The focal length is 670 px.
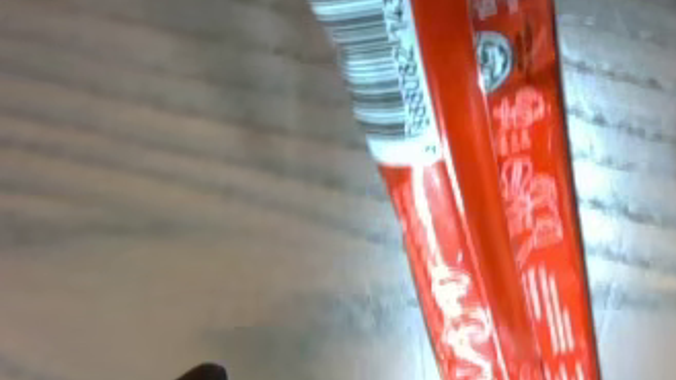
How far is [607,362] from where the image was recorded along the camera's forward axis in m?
0.128

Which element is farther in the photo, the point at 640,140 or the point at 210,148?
the point at 210,148

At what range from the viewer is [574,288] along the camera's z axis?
10.9 centimetres

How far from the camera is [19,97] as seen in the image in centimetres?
12.1

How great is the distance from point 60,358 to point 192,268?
0.050m

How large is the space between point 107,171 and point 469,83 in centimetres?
7.0

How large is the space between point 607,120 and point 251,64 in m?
0.055

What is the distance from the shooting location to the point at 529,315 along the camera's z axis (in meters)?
0.109

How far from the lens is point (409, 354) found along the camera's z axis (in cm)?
13.9

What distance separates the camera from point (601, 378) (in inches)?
4.94

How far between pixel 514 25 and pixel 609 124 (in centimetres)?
2.5

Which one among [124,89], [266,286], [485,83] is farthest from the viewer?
[266,286]

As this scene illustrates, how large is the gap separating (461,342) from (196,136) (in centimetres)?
5.6

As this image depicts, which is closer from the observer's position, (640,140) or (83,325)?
(640,140)

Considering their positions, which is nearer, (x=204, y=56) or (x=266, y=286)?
(x=204, y=56)

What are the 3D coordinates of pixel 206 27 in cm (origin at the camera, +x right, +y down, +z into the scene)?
(-1.9, -2.4, 10.4)

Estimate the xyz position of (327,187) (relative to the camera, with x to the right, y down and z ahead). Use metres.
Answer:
(-0.001, 0.000, 0.117)

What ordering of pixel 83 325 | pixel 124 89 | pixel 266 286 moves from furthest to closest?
pixel 83 325 > pixel 266 286 > pixel 124 89

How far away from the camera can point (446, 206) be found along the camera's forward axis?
9.9 cm

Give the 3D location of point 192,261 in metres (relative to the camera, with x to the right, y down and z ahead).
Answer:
(-0.027, 0.014, 0.137)

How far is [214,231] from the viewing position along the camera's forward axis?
130 mm

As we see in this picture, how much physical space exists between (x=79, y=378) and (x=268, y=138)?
8.9 centimetres

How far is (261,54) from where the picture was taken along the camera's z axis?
0.105 metres
